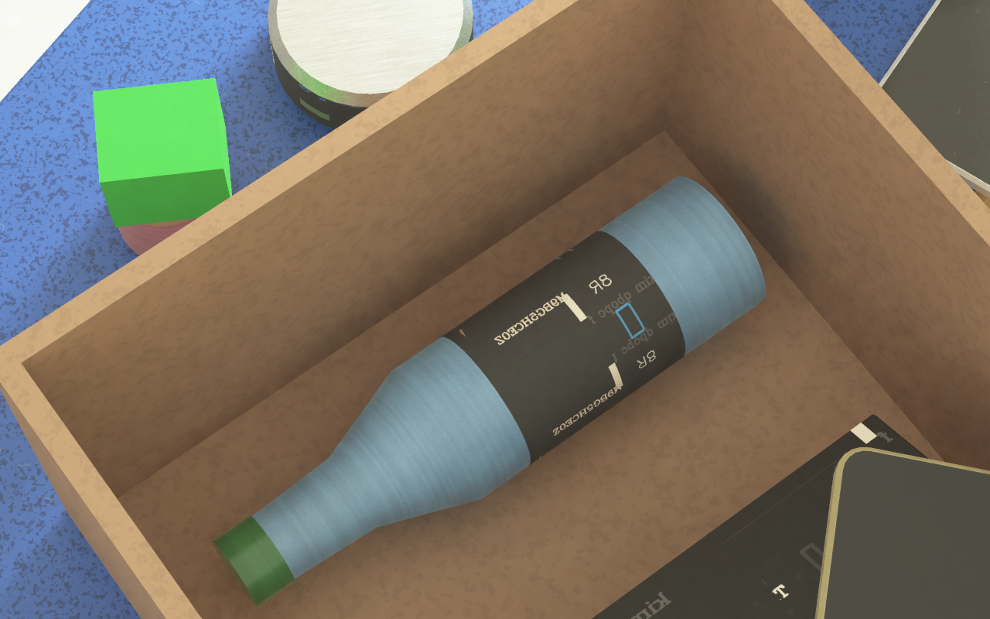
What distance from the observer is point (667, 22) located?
0.886 m

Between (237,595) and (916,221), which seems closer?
(916,221)

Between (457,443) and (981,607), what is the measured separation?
0.668 ft

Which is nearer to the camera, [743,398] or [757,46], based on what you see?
[757,46]

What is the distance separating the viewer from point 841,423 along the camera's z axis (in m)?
0.935

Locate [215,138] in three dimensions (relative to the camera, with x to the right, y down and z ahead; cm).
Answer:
(-10.6, -6.5, 89.3)

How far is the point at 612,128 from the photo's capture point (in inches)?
37.05

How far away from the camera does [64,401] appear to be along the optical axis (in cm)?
81.1

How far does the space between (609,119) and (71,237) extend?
22.7 cm

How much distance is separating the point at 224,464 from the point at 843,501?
10.26 inches

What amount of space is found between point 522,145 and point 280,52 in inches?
5.02

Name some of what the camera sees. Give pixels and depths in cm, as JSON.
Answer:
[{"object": "block", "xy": [162, 151], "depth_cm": 89.1}]

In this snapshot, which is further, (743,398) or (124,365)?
(743,398)

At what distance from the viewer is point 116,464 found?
0.890 metres

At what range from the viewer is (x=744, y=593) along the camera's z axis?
2.647ft

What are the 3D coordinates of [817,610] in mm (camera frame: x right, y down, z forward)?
(107, 100, 781)

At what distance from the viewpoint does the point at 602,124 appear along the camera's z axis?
0.930 meters

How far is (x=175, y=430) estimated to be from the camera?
2.955ft
